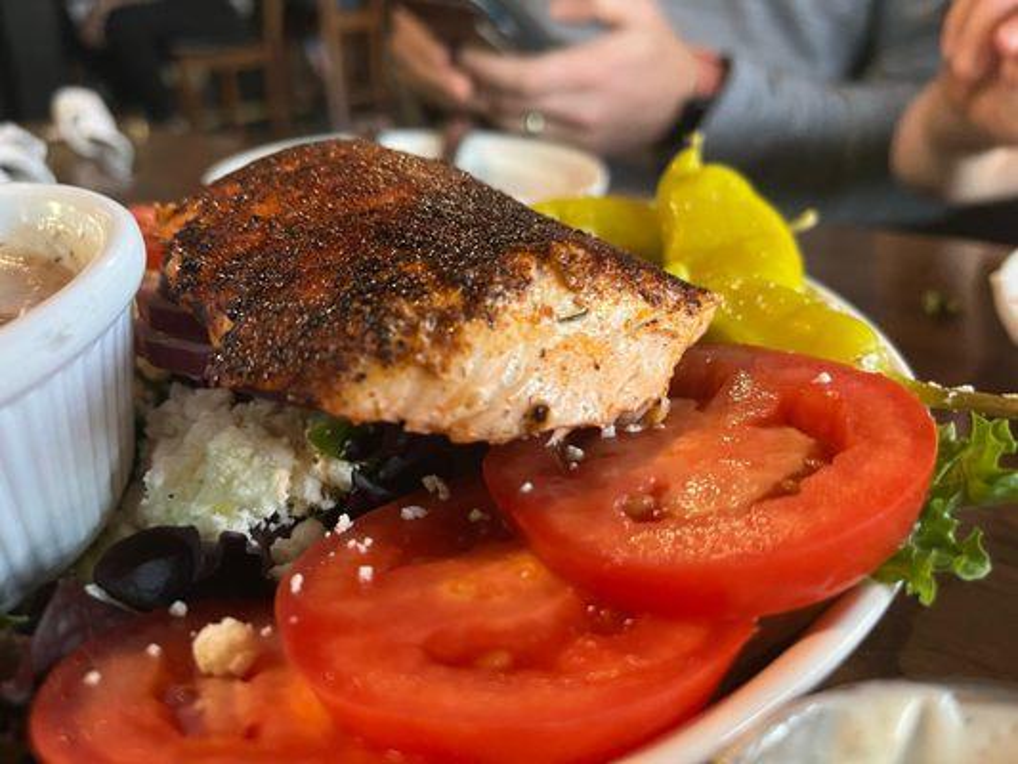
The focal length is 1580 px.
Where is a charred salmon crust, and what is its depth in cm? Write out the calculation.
Position in the image: (419, 297)
Edges: (170, 243), (682, 350)
Size in the image = √((682 - 170)² + (350 - 243)²) = 523 px
True size ≈ 9.3 cm
Depth = focal length · true size / size in the image = 1580 · 9.3 / 523 = 28.1 cm
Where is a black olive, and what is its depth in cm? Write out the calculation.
Position in the image: (151, 566)
Edges: (100, 585), (201, 549)
Size in the image = √((201 - 100)² + (585 - 549)²) = 107 px
True size ≈ 1.9 cm
Depth = focal length · true size / size in the image = 1580 · 1.9 / 107 = 28.1 cm
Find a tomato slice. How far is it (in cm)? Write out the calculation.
Position in the image: (732, 488)
Edges: (518, 526), (934, 449)
Size in the image = √((934 - 518)² + (526 - 449)²) = 423 px
True size ≈ 7.3 cm
Depth = focal length · true size / size in the image = 1580 · 7.3 / 423 = 27.3 cm
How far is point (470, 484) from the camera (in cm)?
30.1
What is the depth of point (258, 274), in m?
0.294
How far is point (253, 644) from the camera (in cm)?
27.1
